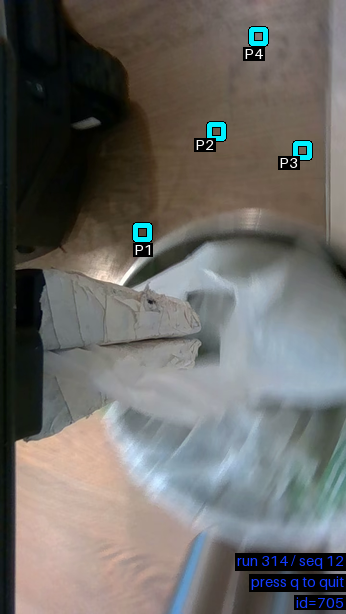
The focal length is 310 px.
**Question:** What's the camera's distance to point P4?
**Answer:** 44.0 centimetres

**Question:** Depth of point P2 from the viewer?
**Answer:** 47.8 centimetres

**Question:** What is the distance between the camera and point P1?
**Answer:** 55.0 centimetres

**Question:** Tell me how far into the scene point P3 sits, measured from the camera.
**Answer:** 43.6 centimetres

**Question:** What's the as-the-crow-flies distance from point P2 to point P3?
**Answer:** 13.3 centimetres

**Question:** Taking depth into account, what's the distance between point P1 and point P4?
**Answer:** 32.8 centimetres

